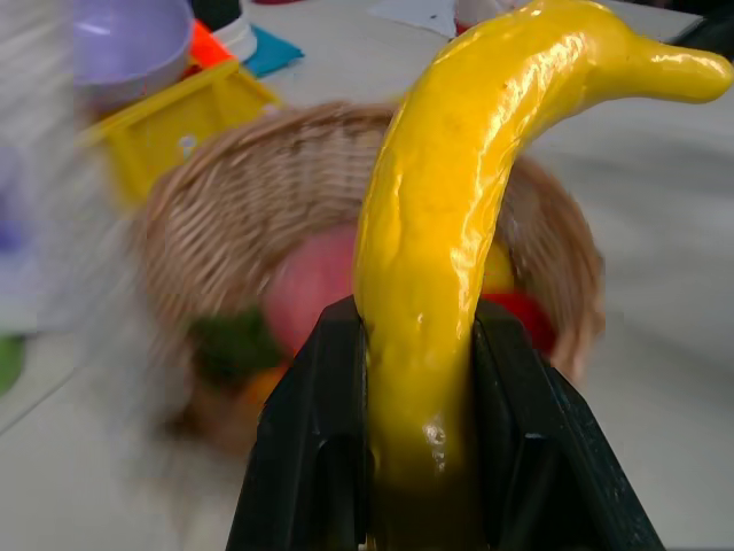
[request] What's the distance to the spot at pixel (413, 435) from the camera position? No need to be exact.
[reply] 7 cm
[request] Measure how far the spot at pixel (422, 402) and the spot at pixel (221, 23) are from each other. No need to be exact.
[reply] 51 cm
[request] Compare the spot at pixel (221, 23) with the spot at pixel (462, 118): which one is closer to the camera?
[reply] the spot at pixel (462, 118)
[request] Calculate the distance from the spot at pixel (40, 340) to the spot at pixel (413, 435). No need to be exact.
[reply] 30 cm
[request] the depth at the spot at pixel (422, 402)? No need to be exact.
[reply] 7 cm
